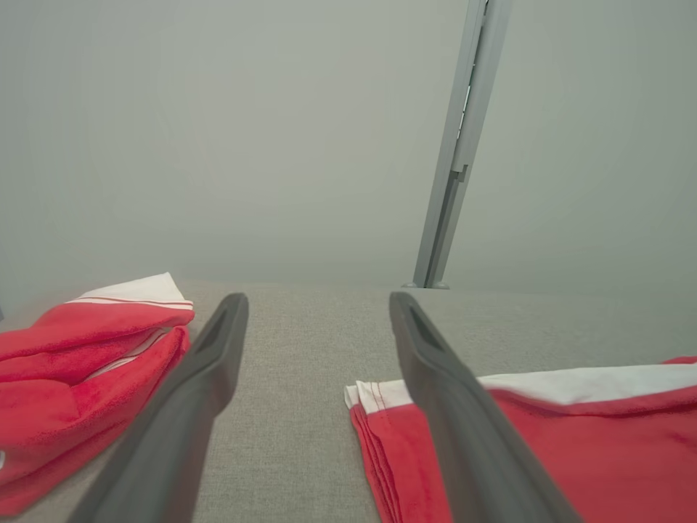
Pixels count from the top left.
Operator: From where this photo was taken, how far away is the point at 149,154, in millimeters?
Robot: 626
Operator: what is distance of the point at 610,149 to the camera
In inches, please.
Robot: 28.8
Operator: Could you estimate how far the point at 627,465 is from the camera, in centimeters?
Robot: 22.4
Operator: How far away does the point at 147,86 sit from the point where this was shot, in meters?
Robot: 0.586
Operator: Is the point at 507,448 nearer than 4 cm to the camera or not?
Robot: No.
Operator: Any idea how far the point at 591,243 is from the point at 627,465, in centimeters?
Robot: 70.4
